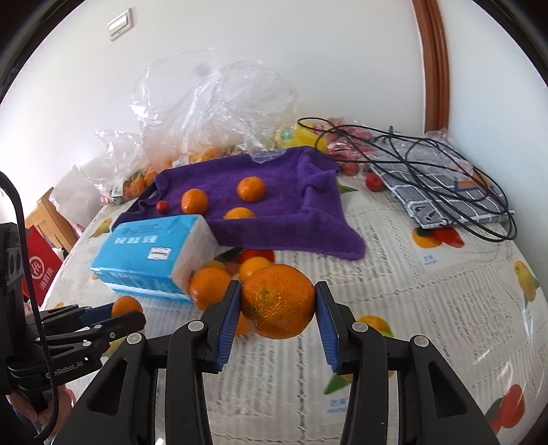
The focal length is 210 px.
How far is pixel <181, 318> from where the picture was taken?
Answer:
19.0 cm, roughly.
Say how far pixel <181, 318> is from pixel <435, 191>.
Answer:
My estimate is 36.7 cm.
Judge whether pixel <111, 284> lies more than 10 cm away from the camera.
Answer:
yep
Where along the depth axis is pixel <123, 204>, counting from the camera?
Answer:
Looks like 43.1 cm.
